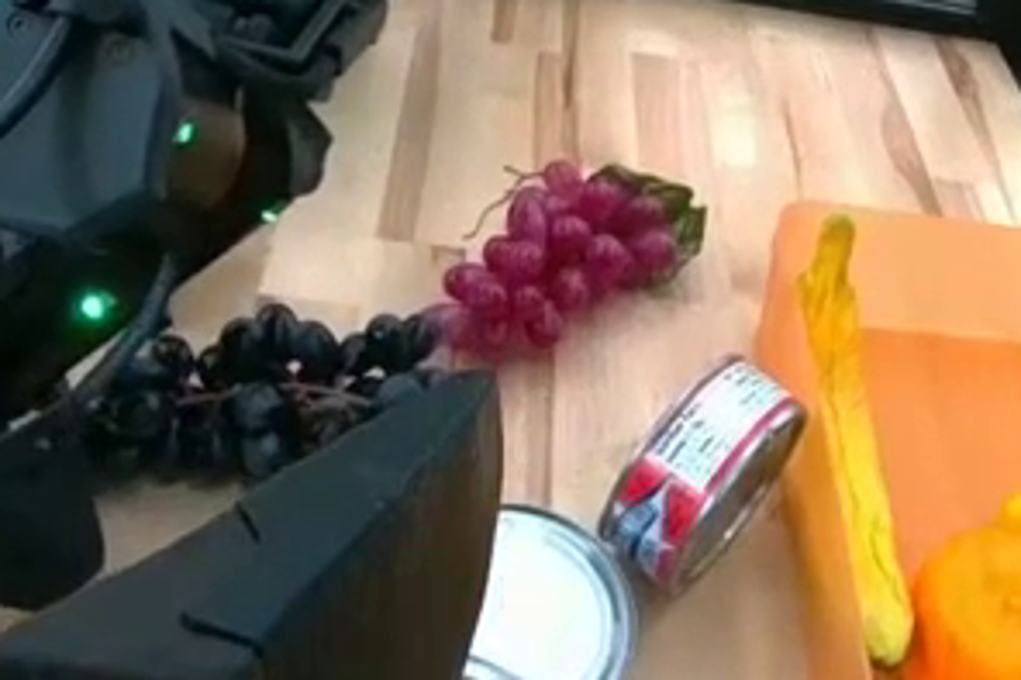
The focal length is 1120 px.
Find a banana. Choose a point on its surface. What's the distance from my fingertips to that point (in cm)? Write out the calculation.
Where the fingertips would meet: pixel (781, 410), depth ~ 11.0 cm
Banana: pixel (826, 284), depth ~ 47.7 cm
Forward = object depth - fingertip depth = 47.7 - 11.0 = 36.7 cm
Right of the fingertips ~ 5.3 cm
Down from the fingertips ~ 1.1 cm
Straight-line distance = sqrt(forward**2 + right**2 + down**2) = sqrt(36.7**2 + 5.3**2 + 1.1**2) = 37.1 cm
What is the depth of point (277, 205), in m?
0.37
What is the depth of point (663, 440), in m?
0.39
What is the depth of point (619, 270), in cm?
51.1
